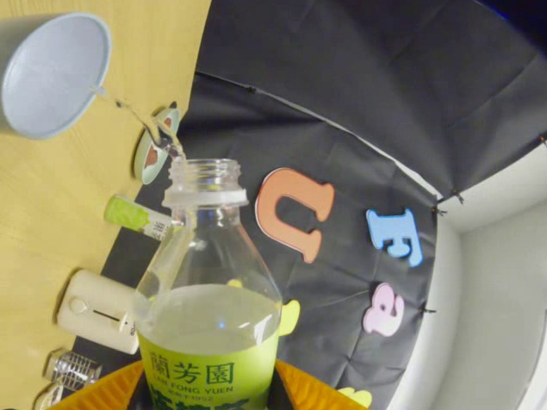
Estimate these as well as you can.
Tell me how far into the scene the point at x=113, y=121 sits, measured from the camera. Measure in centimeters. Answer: It's 43.6 cm away.
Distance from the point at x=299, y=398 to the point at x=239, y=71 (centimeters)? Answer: About 108.3 cm, straight-line.
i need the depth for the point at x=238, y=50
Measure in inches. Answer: It's about 33.4 in away.
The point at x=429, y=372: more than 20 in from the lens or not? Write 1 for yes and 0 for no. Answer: 1
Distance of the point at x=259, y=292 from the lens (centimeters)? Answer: It's roughly 9.6 cm from the lens.
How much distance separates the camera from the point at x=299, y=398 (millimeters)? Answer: Around 86 mm.
